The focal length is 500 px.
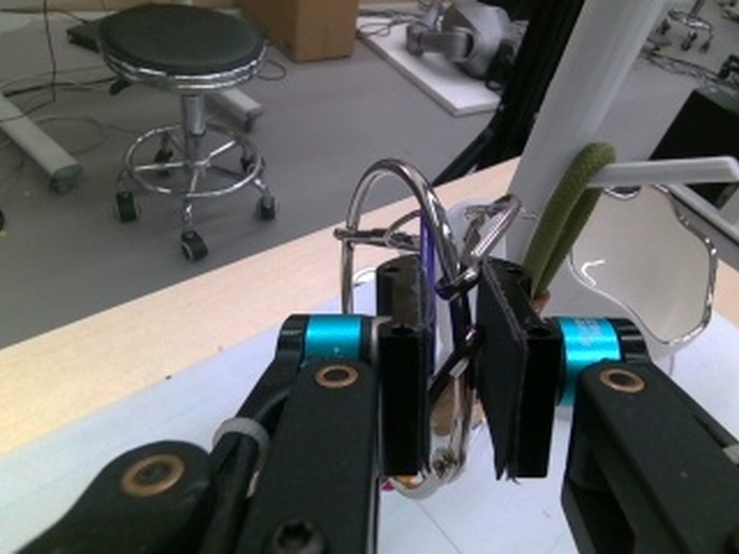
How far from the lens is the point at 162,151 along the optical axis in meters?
1.363

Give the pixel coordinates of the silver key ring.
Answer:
[421,241]

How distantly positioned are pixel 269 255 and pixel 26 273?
0.974 meters

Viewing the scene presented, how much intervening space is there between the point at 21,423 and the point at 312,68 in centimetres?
195.1

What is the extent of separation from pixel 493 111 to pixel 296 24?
0.838 m

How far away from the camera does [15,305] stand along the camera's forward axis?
3.496ft

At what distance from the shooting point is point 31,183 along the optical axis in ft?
4.283

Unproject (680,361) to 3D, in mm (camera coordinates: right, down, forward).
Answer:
(239, 65, 369)

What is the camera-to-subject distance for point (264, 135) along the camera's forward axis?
162.2 cm

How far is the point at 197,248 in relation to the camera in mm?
1204

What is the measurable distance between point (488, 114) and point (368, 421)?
6.843 ft

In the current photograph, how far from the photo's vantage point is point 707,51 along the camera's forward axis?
123.15 inches

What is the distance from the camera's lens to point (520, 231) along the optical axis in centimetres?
17.9

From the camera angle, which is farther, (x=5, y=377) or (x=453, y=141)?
(x=453, y=141)

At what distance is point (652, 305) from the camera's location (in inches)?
13.53

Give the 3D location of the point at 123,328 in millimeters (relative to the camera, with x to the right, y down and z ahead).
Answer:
(-159, 34, 335)

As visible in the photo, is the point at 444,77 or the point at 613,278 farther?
the point at 444,77

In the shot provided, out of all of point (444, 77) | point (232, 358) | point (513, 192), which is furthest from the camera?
point (444, 77)
